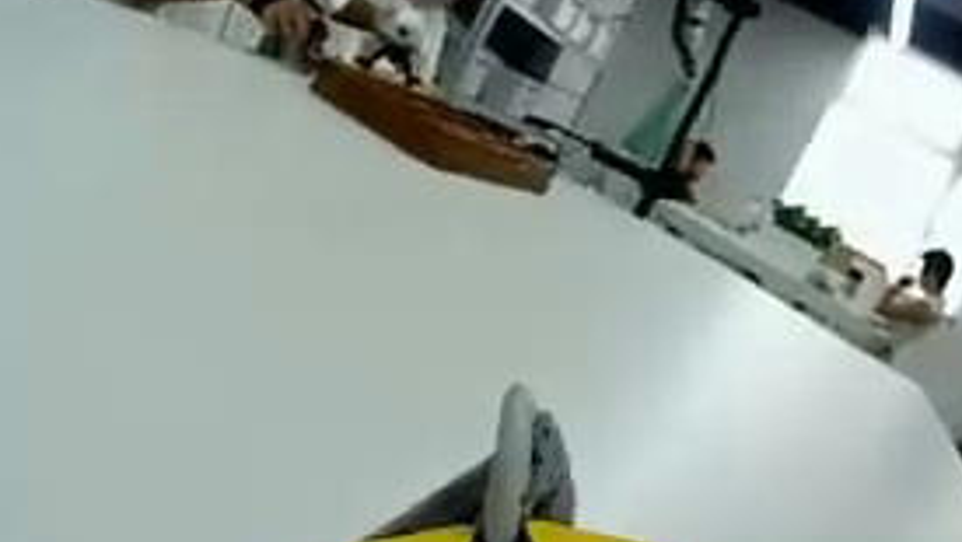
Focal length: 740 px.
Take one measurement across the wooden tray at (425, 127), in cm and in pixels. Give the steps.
Physical span ≈ 39.0 cm
Edges: (320, 74), (549, 188)
Span in the image = √((549 - 320)² + (188 - 74)²) = 256 px
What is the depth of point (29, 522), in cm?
13.5
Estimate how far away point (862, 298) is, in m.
3.153
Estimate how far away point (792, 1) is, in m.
5.461
